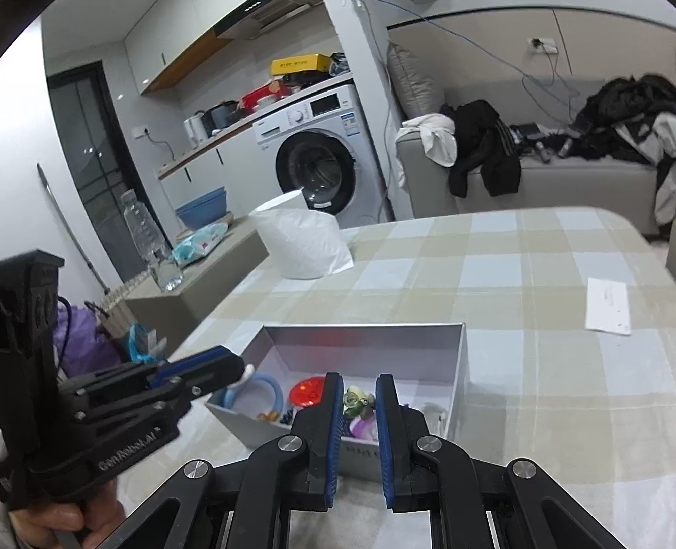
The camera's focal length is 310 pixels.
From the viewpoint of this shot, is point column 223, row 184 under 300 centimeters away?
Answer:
yes
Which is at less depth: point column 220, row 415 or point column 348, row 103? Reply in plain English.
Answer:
Closer: point column 220, row 415
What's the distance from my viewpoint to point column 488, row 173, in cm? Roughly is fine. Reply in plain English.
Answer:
It's roughly 101 centimeters from the lens.
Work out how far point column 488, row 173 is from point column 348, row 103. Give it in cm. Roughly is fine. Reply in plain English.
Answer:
About 69 centimeters apart.
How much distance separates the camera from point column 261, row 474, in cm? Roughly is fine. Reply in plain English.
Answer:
About 6 centimeters from the camera.
